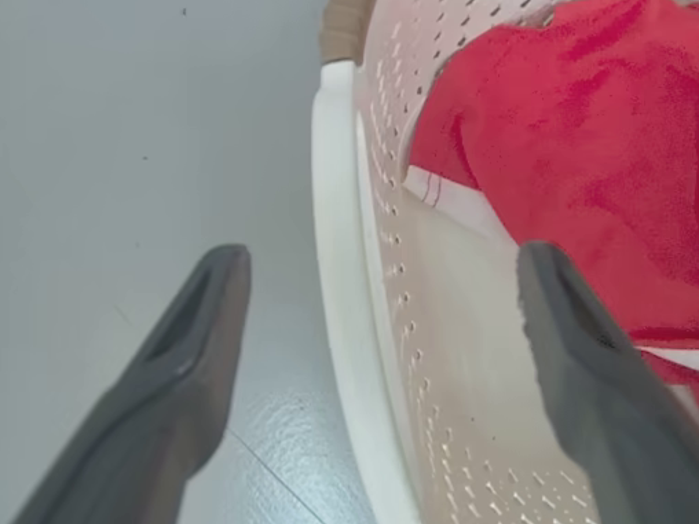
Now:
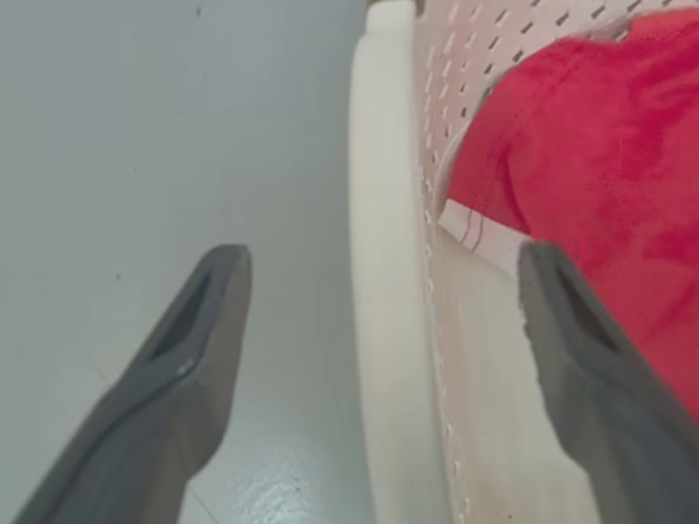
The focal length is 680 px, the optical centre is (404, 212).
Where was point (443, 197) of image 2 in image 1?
[406, 164]
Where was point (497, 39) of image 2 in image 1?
[440, 33]
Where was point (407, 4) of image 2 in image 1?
[349, 64]
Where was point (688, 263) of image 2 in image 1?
[610, 209]
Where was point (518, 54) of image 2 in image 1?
[461, 40]
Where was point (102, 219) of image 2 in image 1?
[121, 199]
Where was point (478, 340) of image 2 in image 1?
[441, 280]
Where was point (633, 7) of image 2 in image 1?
out of view
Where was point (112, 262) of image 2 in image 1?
[133, 234]
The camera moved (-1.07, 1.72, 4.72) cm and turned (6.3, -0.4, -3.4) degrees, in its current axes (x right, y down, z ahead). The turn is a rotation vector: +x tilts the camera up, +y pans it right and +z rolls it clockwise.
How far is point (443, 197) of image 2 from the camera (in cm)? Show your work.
In image 1: (406, 164)
Lens distortion: small
Without the rotation = (406, 164) rotated by (-6.3, 0.4, 3.4) degrees = (411, 239)
Parallax in y = 239 - 197 = 42 px
Pixels from centre = 239 - 212 = 27 px
Depth = (focal length · move down - pixels from centre · move ahead) / parallax = (680 · 1.72 - 27 · 4.72) / 42 = (1169.6 - 127.44) / 42 = 1042.16 / 42 = 24.8 cm
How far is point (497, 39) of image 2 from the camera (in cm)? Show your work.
In image 1: (440, 33)
Lens distortion: small
Without the rotation = (440, 33) rotated by (-6.3, 0.4, 3.4) degrees = (452, 113)
Parallax in y = 113 - 39 = 74 px
Pixels from centre = 113 - 212 = -99 px
Depth = (focal length · move down - pixels from centre · move ahead) / parallax = (680 · 1.72 - (-99) · 4.72) / 74 = (1169.6 - (-467.28)) / 74 = 1636.88 / 74 = 22.1 cm
